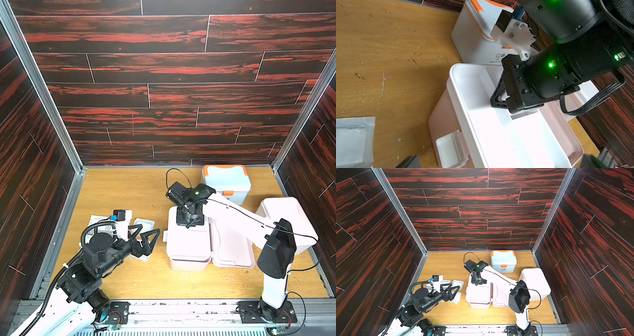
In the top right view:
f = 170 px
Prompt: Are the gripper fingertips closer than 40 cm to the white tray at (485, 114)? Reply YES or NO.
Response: YES

